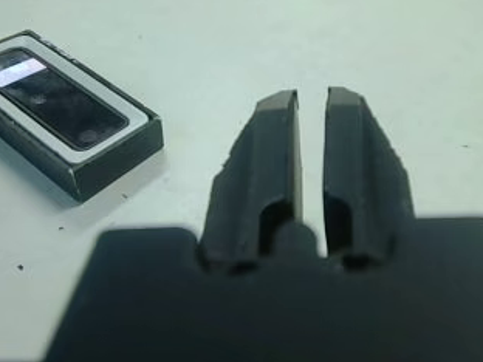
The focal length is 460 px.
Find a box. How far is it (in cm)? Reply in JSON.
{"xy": [82, 170], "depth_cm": 19.9}
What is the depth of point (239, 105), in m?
0.272
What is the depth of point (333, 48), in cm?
33.0
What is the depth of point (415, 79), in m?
0.317
